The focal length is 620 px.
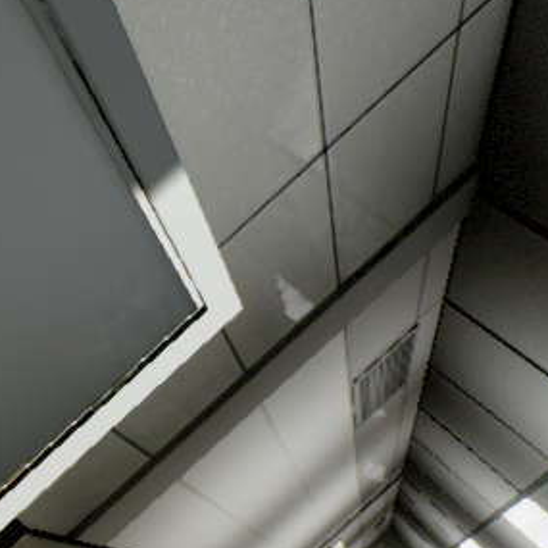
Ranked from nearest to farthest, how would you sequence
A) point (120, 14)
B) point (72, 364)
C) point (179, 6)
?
point (120, 14) < point (179, 6) < point (72, 364)

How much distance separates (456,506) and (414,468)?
1.87ft

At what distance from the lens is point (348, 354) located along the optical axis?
3170 mm

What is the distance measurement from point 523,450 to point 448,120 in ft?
9.35

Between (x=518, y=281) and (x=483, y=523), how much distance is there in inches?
178

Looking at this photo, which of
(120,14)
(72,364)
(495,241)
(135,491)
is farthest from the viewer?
(495,241)

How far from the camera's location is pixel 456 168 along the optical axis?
2589 millimetres

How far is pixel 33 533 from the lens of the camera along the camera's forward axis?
1829 mm

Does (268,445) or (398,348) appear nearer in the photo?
(268,445)

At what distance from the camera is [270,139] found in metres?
1.59

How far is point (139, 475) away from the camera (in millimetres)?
2237

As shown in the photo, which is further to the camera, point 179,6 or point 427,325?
point 427,325

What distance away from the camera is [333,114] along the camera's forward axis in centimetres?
173

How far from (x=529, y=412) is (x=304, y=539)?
3.33 meters

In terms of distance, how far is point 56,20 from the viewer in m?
0.95

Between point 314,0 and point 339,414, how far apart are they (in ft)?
9.22

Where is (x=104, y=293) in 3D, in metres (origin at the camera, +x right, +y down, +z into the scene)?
(-0.41, 0.05, 1.43)

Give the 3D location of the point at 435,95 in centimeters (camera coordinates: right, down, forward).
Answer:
(44, -51, 209)

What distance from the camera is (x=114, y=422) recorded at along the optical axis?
1819 mm

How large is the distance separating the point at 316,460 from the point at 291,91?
10.5ft

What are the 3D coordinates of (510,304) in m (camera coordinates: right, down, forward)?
(1.05, 0.18, 3.19)

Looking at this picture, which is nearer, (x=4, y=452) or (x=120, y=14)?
(x=120, y=14)

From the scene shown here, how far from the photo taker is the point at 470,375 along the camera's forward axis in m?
4.13
